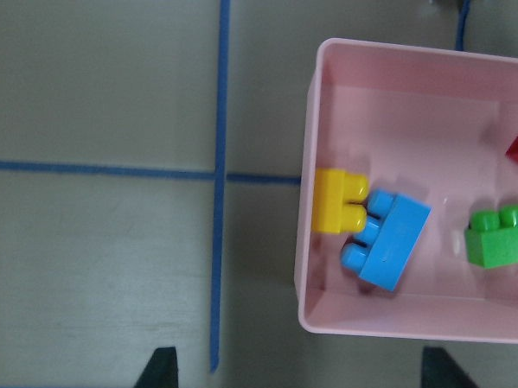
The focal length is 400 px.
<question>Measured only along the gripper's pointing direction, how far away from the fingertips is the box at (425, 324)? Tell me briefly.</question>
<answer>0.190 m or so.</answer>
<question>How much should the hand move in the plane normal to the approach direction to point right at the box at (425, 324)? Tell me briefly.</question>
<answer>Go 0.123 m right and 0.067 m down.</answer>
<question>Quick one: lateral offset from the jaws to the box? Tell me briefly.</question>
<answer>Roughly 0.123 m right for the box.</answer>
